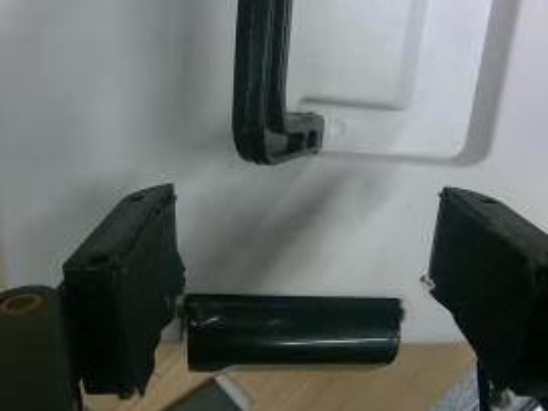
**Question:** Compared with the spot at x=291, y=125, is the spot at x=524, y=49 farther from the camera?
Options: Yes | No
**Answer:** Yes

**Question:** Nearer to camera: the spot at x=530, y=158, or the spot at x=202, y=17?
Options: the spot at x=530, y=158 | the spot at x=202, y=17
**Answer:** the spot at x=202, y=17

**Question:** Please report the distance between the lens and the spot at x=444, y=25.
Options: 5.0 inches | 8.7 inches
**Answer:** 5.0 inches

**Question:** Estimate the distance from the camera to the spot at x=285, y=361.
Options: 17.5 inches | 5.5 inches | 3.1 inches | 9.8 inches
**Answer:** 5.5 inches

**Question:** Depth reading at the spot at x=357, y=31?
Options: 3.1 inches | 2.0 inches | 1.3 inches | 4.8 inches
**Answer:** 4.8 inches

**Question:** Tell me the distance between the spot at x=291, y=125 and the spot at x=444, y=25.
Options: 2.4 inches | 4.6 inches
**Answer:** 2.4 inches

